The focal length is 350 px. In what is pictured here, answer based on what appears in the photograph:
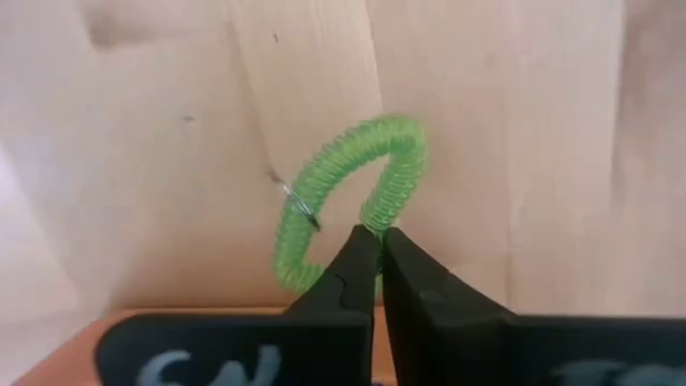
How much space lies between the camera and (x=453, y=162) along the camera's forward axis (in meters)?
0.140

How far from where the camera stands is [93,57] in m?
0.117

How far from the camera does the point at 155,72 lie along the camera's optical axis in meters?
0.120

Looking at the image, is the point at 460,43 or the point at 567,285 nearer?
the point at 460,43

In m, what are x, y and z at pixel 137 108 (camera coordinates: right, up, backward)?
(-0.073, 0.030, -0.123)

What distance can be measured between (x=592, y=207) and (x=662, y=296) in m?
0.069

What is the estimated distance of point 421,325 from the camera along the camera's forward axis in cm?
6.5

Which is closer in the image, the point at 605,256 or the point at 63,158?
the point at 63,158

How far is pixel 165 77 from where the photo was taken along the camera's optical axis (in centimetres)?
12.1

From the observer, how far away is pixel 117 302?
0.148m

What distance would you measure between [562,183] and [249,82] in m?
0.133

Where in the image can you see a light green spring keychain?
[324,169]

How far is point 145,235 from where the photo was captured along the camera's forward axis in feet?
0.458

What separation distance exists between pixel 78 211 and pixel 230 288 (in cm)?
6.6

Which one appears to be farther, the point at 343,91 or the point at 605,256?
the point at 605,256

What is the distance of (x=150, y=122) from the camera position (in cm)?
12.5

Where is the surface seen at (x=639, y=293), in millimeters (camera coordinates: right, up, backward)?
(145, -49, -169)

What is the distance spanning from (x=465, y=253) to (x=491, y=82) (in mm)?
72
